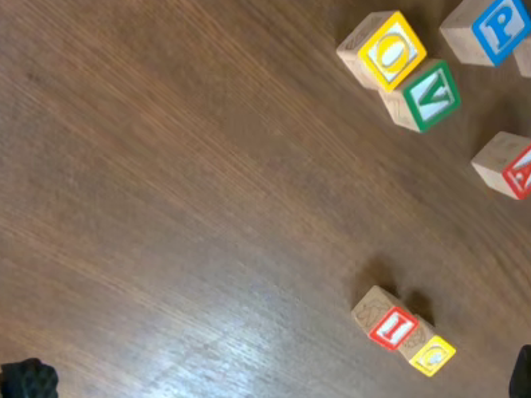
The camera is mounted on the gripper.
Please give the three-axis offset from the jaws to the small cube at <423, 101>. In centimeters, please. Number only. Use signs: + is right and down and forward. 8.7, -2.8, 18.2
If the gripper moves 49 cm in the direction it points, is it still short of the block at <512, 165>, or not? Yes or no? No
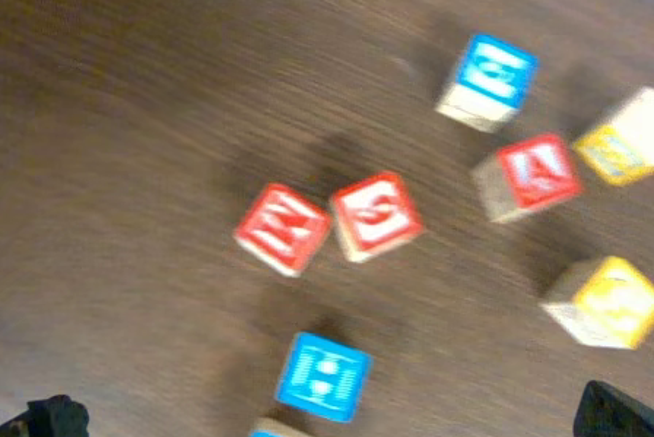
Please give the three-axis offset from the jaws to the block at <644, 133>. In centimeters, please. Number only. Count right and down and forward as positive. 15.8, -2.4, 15.7
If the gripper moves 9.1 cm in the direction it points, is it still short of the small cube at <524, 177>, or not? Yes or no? Yes
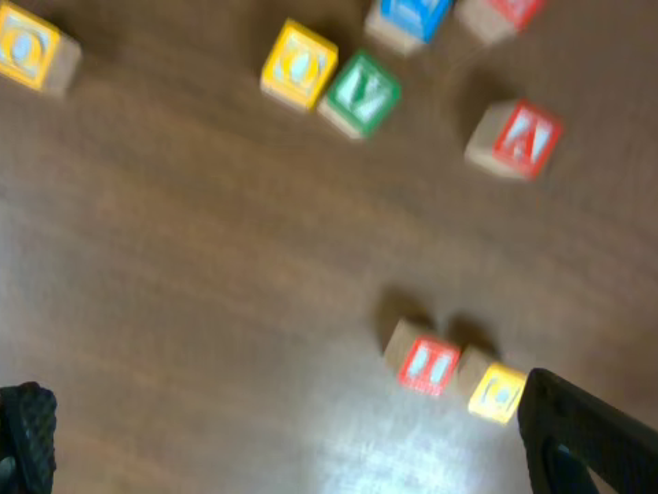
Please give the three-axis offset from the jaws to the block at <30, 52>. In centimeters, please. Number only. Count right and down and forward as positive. -11.9, -6.3, 16.6
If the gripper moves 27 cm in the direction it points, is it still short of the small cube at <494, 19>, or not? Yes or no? No
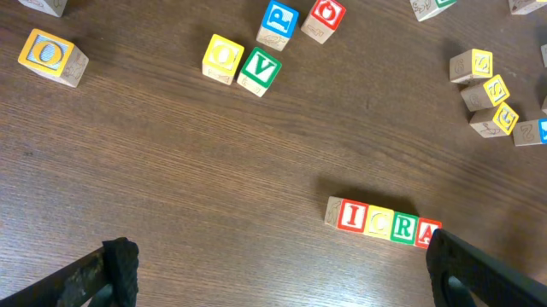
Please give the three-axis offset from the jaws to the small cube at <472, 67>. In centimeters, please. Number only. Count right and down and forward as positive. 23.2, -2.2, 26.2
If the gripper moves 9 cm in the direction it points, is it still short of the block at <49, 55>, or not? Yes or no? Yes
